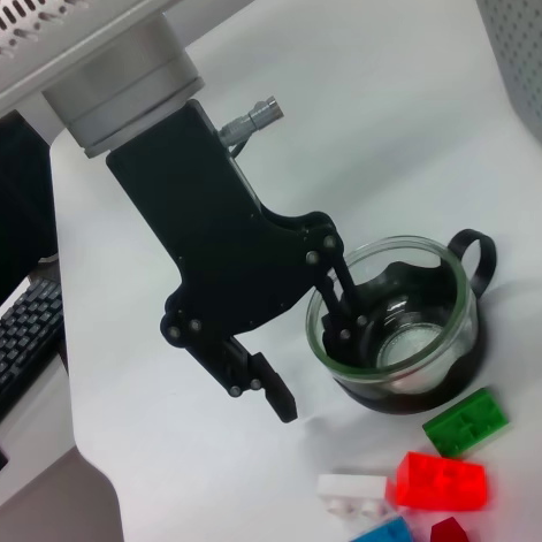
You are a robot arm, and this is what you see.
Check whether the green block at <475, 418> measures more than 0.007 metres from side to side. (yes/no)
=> Yes
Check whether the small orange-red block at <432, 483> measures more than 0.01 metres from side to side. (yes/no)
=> Yes
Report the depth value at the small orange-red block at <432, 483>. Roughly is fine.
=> 0.28 metres
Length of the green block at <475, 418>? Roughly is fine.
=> 0.03 metres
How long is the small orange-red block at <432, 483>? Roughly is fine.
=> 0.03 metres
